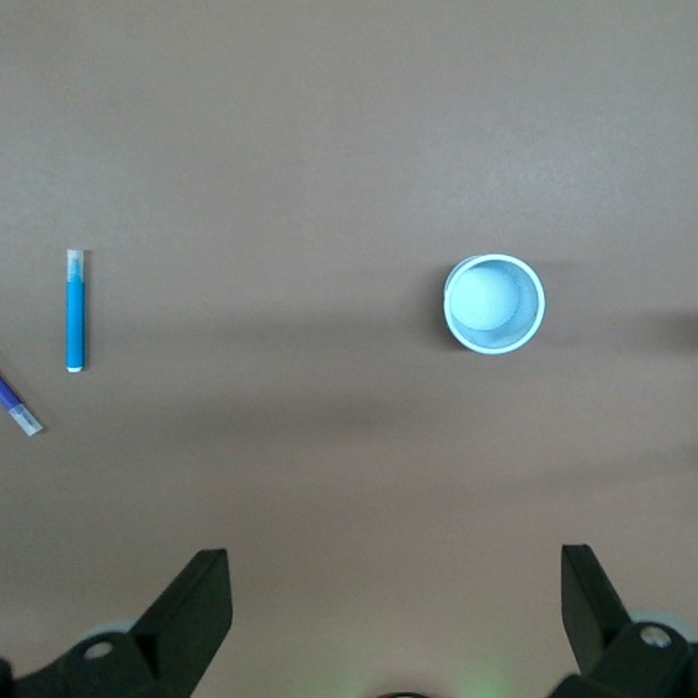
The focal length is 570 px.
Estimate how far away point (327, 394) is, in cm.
61.9
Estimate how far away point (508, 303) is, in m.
0.588
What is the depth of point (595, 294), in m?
0.596
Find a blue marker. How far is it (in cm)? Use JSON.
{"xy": [76, 255], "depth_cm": 58.7}
